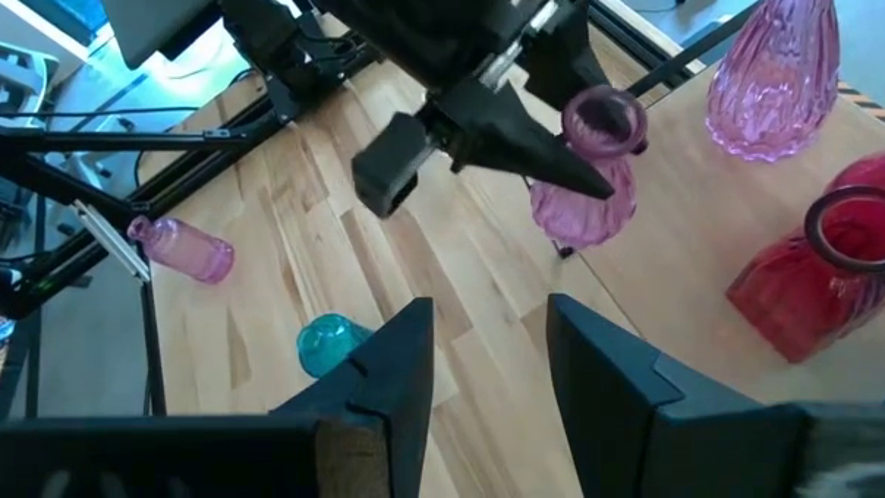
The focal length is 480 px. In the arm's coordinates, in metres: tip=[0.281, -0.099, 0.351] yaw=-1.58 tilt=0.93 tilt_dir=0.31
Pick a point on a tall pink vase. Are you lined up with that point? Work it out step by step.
Tall pink vase: pixel (774, 87)
Spot straight below the gripper: (623, 444)
Offset right in the image ≈ 0.126 m
Offset up in the image ≈ 0.165 m
Image right, in the arm's axes = (cos(yaw), sin(yaw)) = (cos(-1.58), sin(-1.58)) = (-0.009, -1.000)
Image up, in the arm's axes = (-sin(yaw), cos(yaw)) = (1.000, -0.009)
Move = offset right × image right + offset up × image up = 0.126 × (-0.009, -1.000) + 0.165 × (1.000, -0.009) = (0.164, -0.127) m
Goal = tip + move = (0.281, -0.099) + (0.164, -0.127) = (0.445, -0.226) m
Distance to move = √(0.164² + (-0.127)²) = 0.207 m
Lined up (within 0.02 m)? 0.207 ≥ 0.02, so no
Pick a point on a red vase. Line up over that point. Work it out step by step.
Red vase: pixel (819, 283)
Spot straight below the gripper: (623, 444)
Offset right in the image ≈ 0.107 m
Offset up in the image ≈ 0.043 m
Image right, in the arm's axes = (cos(yaw), sin(yaw)) = (cos(-1.58), sin(-1.58)) = (-0.009, -1.000)
Image up, in the arm's axes = (-sin(yaw), cos(yaw)) = (1.000, -0.009)
Move = offset right × image right + offset up × image up = 0.107 × (-0.009, -1.000) + 0.043 × (1.000, -0.009) = (0.042, -0.107) m
Goal = tip + move = (0.281, -0.099) + (0.042, -0.107) = (0.323, -0.206) m
Distance to move = √(0.042² + (-0.107)²) = 0.115 m
Lined up before the move (within 0.02 m)? 0.115 ≥ 0.02, so no
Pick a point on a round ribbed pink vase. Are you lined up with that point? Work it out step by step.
Round ribbed pink vase: pixel (580, 220)
Spot straight below the gripper: (623, 444)
Offset right in the image ≈ 0.011 m (measured in the arm's xy plane; from this camera angle, the point appears left of the landing spot)
Offset up in the image ≈ 0.099 m
Image right, in the arm's axes = (cos(yaw), sin(yaw)) = (cos(-1.58), sin(-1.58)) = (-0.009, -1.000)
Image up, in the arm's axes = (-sin(yaw), cos(yaw)) = (1.000, -0.009)
Move = offset right × image right + offset up × image up = 0.011 × (-0.009, -1.000) + 0.099 × (1.000, -0.009) = (0.099, -0.012) m
Goal = tip + move = (0.281, -0.099) + (0.099, -0.012) = (0.380, -0.111) m
Distance to move = √(0.099² + (-0.012)²) = 0.100 m
Lined up (within 0.02 m)? 0.100 ≥ 0.02, so no
